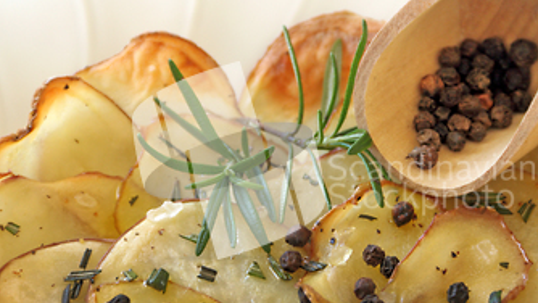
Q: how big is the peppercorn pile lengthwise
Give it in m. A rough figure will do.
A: ~0.04 metres
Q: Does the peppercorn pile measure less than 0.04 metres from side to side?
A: Yes
